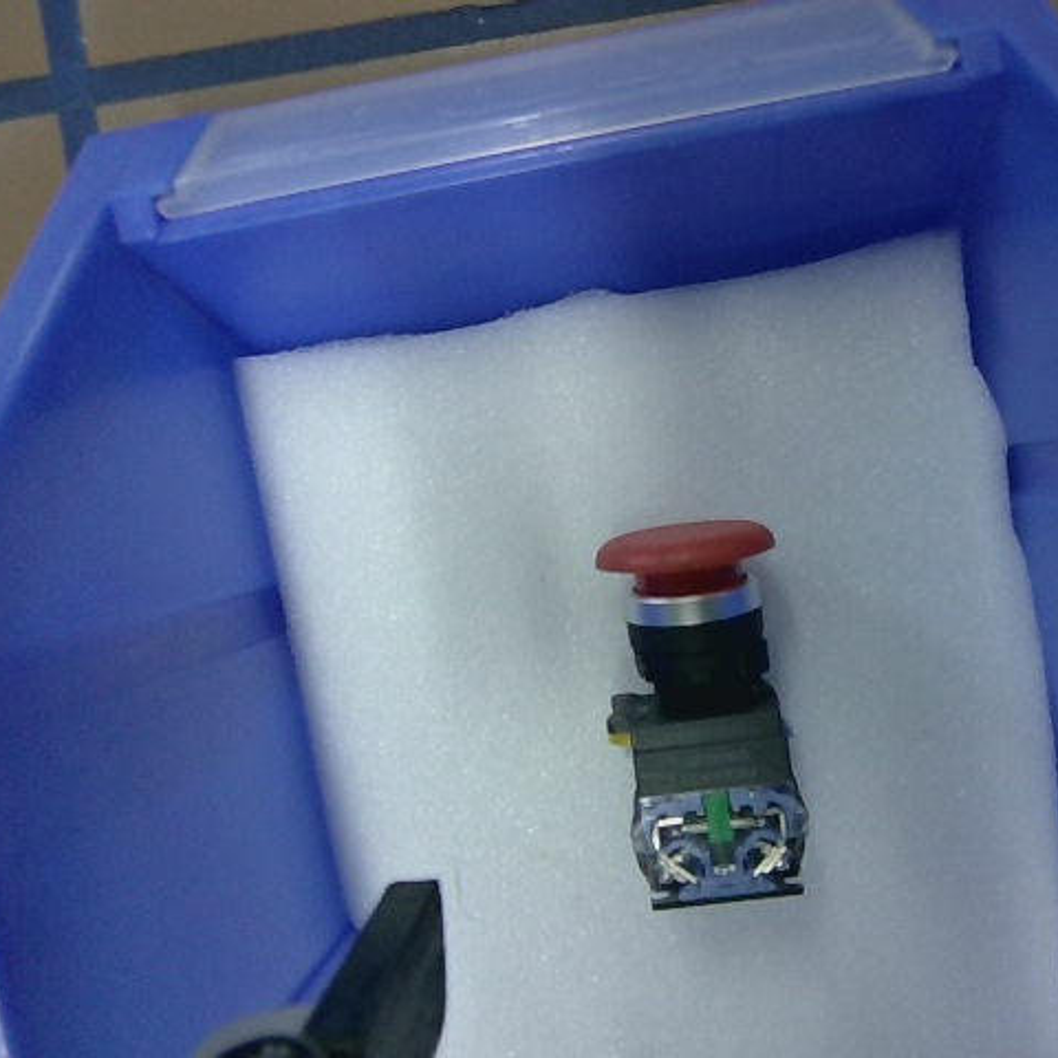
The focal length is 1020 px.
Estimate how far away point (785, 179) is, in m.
0.214
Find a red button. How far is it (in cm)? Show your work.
Location: (691, 556)
Endpoints: (598, 567), (763, 552)
Size in pixels = √((763 − 598)² + (567 − 552)²) = 166 px
Real size ≈ 3.4 cm
Depth = focal length × real size / size in pixels = 1020 × 3.4 / 166 = 20.9 cm
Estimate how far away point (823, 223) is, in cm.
22.9
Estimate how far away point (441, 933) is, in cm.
14.7
